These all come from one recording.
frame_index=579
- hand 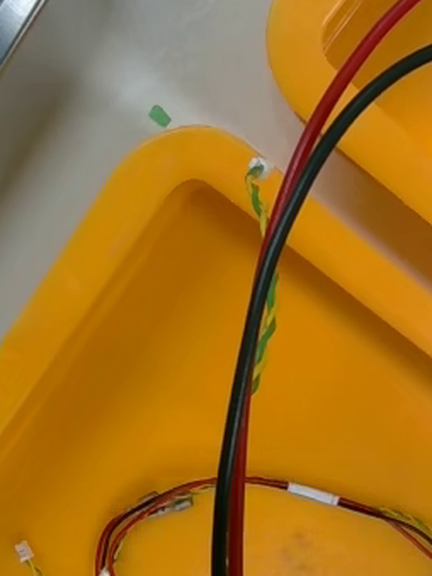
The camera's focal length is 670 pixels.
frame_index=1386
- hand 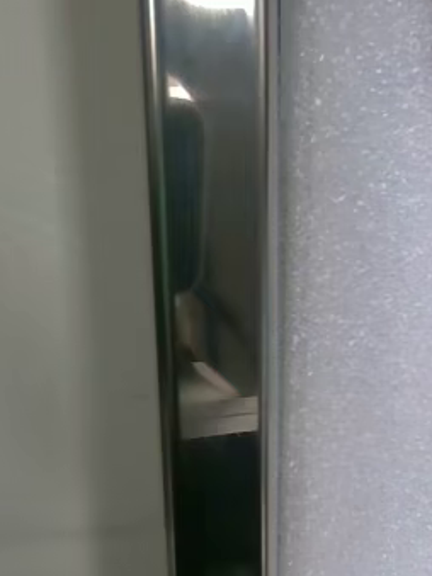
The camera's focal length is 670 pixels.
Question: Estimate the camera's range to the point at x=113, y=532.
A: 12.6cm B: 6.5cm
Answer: A

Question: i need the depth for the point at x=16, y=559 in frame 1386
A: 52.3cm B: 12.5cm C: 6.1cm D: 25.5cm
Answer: B

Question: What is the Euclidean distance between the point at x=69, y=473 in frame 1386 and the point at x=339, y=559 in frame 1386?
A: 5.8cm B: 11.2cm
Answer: A

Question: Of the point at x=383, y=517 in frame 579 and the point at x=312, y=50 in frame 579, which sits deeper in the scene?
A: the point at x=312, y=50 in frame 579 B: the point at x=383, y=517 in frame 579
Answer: B

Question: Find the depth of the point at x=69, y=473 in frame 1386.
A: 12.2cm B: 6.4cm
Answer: A

